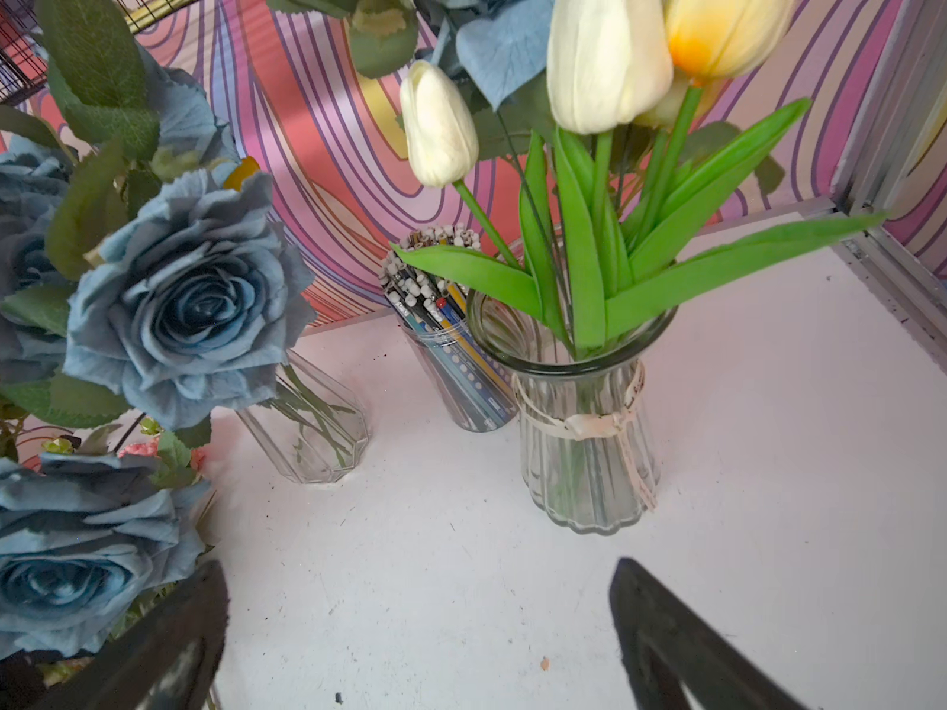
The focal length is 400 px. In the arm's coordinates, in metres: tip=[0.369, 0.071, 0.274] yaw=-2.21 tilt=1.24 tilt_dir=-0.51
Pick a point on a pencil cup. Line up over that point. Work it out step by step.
Pencil cup: at (457, 368)
Where the gripper would land: (552, 696)
Gap right in the picture ≈ -0.026 m
Gap up in the picture ≈ 0.203 m
Picture right, in the arm's axes = (cos(yaw), sin(yaw)) = (cos(-2.21), sin(-2.21)) = (-0.597, -0.803)
Picture up, in the arm's axes = (-sin(yaw), cos(yaw)) = (0.803, -0.597)
Move = gap right * picture right + gap up * picture up = -0.026 * (-0.597, -0.803) + 0.203 * (0.803, -0.597) = (0.179, -0.100) m
Goal = tip + move = (0.369, 0.071) + (0.179, -0.100) = (0.548, -0.029) m
Length of the move = sqrt(0.179^2 + (-0.100)^2) = 0.205 m
Lined up before moving (within 0.02 m)? 0.205 >= 0.02, so no
